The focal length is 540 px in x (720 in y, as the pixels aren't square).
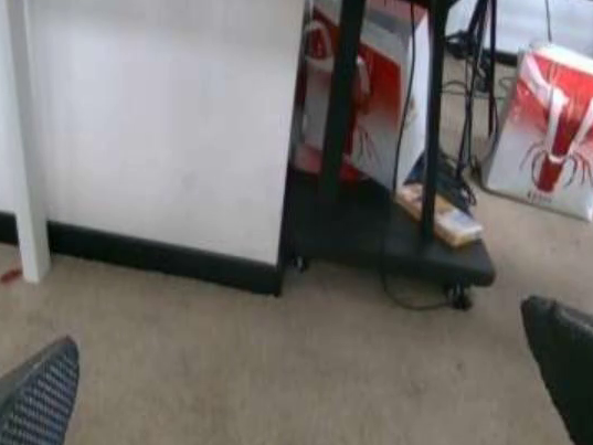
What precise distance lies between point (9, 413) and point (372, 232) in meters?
1.016

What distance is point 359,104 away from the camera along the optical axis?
1.105m

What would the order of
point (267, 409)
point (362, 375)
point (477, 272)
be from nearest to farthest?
point (267, 409)
point (362, 375)
point (477, 272)

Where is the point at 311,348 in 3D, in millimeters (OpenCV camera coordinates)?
(27, 161, 897)

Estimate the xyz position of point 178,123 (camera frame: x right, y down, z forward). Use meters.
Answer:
(-0.196, -0.122, 0.897)

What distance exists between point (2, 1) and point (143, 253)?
1.250 feet

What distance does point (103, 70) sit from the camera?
870 mm

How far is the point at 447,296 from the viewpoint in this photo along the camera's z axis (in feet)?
3.595

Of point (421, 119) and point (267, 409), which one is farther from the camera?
point (421, 119)

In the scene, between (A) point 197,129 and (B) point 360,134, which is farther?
(B) point 360,134

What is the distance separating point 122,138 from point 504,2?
2.423 m

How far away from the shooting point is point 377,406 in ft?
2.698

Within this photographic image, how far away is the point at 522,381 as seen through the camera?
0.937 meters

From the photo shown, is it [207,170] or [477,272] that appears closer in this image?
[207,170]

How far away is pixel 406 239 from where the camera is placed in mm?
1083

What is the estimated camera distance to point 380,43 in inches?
40.06

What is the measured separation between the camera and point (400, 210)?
117.1cm

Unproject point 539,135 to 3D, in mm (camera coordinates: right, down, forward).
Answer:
(634, -165, 1473)

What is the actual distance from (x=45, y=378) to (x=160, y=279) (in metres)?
0.893

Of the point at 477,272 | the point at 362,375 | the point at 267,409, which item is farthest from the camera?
the point at 477,272

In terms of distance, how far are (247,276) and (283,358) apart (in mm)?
161

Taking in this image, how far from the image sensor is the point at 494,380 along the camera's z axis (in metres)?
0.923

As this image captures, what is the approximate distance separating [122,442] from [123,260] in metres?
0.347
